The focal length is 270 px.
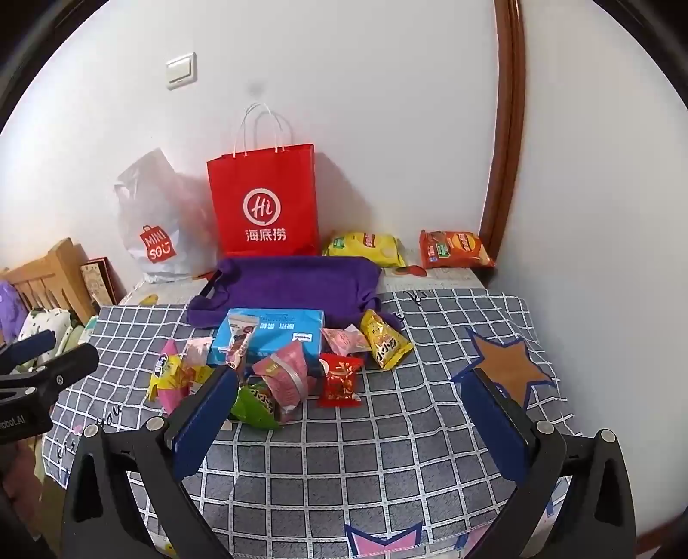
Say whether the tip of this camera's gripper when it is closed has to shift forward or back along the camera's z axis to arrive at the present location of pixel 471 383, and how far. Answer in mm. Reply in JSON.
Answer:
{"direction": "back", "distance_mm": 34}

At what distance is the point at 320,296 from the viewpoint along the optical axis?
513mm

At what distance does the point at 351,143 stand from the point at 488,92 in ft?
1.267

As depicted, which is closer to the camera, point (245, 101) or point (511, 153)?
point (245, 101)

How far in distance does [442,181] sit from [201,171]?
613 mm

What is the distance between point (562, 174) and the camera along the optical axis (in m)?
0.364

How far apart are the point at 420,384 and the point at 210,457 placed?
29.2cm

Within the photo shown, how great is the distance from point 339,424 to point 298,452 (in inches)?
2.48

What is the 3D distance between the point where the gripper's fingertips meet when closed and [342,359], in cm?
21.0

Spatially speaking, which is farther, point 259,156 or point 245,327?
point 259,156

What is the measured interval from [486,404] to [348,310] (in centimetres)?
39.7

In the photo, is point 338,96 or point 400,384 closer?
point 400,384

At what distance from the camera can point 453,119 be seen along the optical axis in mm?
505

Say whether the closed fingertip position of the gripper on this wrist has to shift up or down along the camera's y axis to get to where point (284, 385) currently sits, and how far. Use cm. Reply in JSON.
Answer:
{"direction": "down", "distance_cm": 6.8}

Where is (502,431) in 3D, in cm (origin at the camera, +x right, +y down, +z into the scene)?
(5.0, 4.6, 6.8)

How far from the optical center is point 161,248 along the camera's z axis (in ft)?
1.657

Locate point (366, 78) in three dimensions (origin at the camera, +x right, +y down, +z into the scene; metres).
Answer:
(0.039, -0.475, 0.446)

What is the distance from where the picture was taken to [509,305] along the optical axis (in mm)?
504

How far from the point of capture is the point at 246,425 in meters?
0.286

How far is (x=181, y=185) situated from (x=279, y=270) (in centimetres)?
31.8

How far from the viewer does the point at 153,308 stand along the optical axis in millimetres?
449

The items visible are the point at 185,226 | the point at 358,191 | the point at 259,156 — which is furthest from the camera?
the point at 358,191

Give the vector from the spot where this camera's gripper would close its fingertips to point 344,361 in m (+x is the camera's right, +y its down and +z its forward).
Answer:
(-0.007, 0.051, 0.202)

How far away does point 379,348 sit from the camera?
36.7 cm

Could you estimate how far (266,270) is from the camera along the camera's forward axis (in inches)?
22.93

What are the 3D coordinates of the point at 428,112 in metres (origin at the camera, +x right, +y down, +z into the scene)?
(0.185, -0.421, 0.497)

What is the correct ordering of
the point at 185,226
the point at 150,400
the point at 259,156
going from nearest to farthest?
the point at 150,400, the point at 259,156, the point at 185,226
